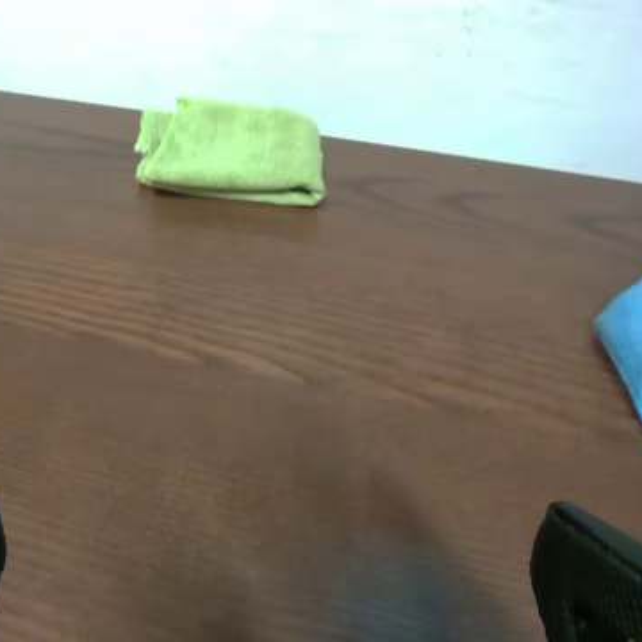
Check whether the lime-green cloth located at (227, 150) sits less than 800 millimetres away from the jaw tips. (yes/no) Yes
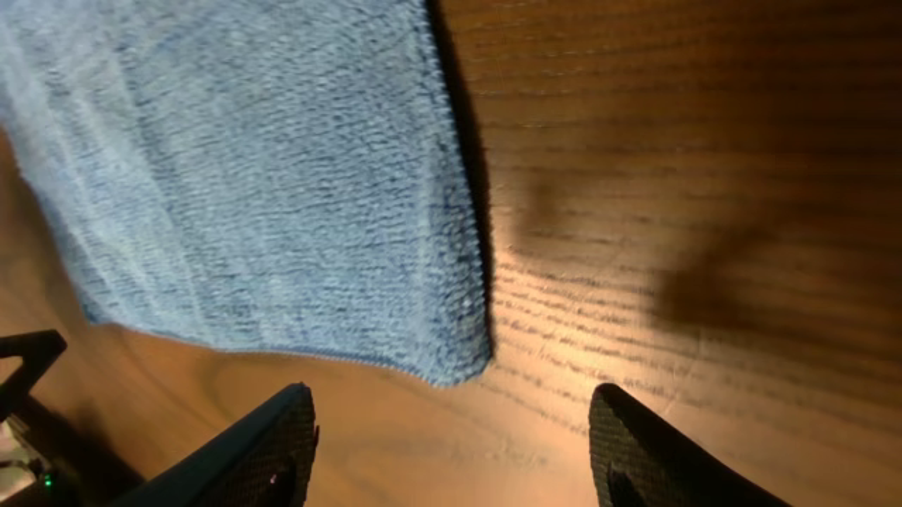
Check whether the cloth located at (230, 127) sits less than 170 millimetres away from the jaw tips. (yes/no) Yes
